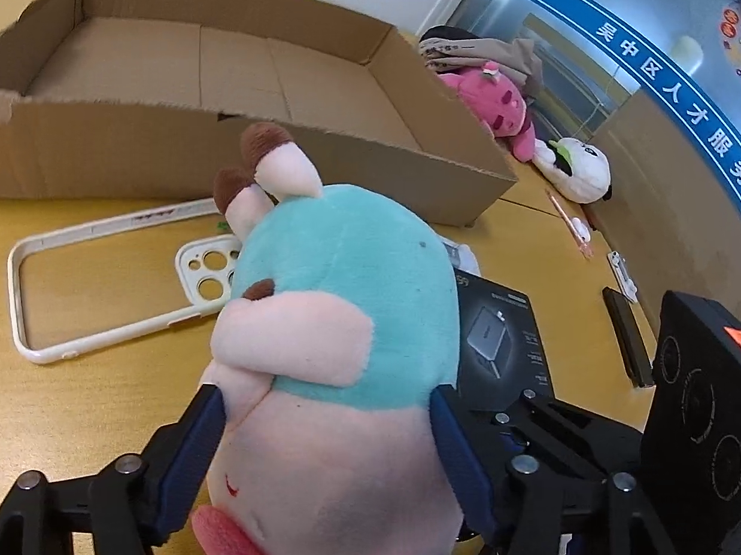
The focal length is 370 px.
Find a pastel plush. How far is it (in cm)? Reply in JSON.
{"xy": [334, 340], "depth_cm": 10.0}
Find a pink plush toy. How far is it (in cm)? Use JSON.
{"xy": [487, 91], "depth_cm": 51.3}
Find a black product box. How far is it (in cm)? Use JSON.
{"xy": [503, 362], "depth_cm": 20.4}
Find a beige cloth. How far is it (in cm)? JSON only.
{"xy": [517, 59], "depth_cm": 55.8}
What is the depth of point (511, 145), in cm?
59.6
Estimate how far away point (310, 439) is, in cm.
9.6
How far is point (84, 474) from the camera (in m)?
0.12
